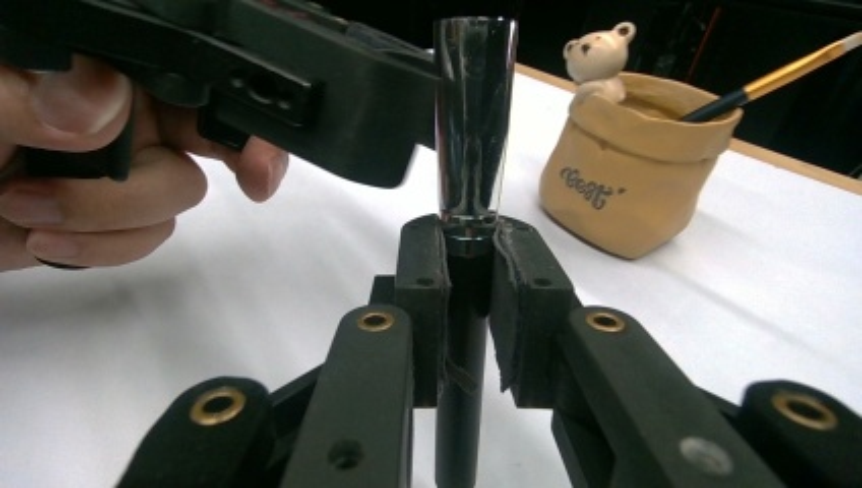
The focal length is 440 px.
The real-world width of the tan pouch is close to 74 mm.
